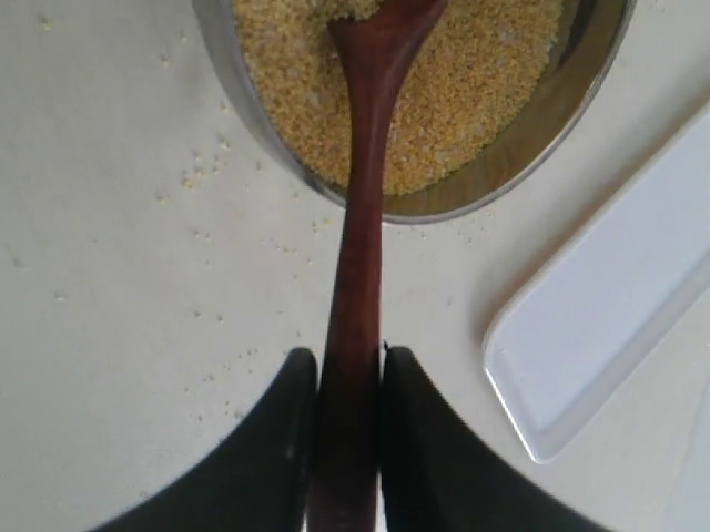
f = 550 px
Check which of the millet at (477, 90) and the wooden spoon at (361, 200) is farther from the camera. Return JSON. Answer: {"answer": "millet"}
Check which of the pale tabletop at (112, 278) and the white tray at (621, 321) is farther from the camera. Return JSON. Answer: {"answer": "white tray"}
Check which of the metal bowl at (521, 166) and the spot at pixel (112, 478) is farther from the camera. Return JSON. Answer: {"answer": "spot at pixel (112, 478)"}
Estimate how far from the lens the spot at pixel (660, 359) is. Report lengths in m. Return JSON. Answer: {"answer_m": 0.508}
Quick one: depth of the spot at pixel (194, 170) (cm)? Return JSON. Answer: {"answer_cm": 18.4}
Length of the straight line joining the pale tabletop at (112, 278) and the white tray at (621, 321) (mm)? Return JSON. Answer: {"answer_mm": 381}
